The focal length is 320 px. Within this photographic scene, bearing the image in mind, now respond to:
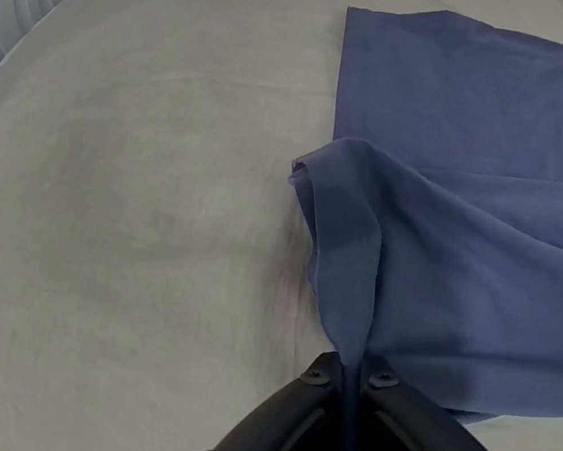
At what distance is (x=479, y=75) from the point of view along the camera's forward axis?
0.656 ft

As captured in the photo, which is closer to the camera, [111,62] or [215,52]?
[215,52]

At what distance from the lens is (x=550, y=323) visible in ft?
0.395

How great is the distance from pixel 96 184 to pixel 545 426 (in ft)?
1.024

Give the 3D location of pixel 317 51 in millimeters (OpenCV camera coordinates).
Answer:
(23, -136, 229)

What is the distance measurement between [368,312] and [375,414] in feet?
0.217

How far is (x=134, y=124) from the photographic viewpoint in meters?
0.231

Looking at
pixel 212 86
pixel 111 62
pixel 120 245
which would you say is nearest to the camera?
pixel 120 245

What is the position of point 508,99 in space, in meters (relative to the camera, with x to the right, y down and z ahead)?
(0.166, -0.096, 0.188)

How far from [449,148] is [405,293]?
0.103 m

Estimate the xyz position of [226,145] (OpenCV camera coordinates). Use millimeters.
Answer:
(-36, -50, 202)

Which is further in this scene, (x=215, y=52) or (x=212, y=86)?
(x=215, y=52)

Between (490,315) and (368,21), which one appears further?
(368,21)

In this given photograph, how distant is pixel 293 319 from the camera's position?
151 millimetres

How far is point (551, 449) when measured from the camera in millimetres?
95

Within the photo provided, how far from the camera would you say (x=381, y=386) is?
0.277 ft

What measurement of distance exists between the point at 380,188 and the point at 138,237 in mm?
143

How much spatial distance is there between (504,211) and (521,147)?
61 mm

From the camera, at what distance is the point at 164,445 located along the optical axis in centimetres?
13.6

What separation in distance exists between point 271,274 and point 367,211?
58 millimetres

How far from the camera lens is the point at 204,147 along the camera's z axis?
0.205 metres

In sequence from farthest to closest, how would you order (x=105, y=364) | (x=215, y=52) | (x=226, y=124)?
(x=215, y=52), (x=226, y=124), (x=105, y=364)

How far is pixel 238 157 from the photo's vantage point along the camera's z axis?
0.197m
